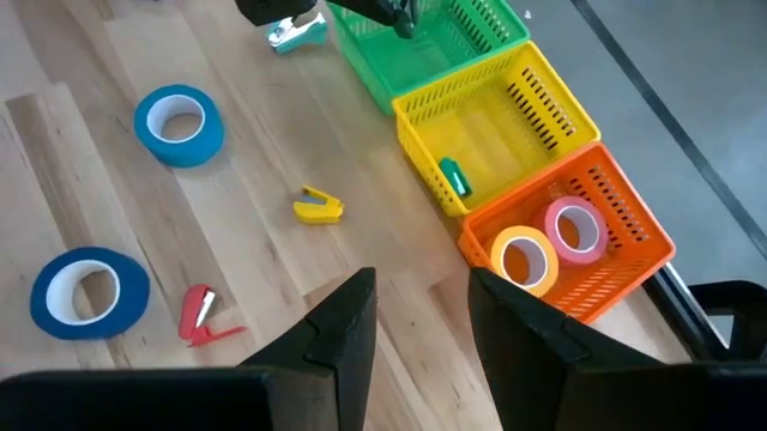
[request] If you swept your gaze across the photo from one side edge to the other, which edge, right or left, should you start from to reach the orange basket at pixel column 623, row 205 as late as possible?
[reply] left
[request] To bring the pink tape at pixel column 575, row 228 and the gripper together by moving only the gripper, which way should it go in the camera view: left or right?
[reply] right
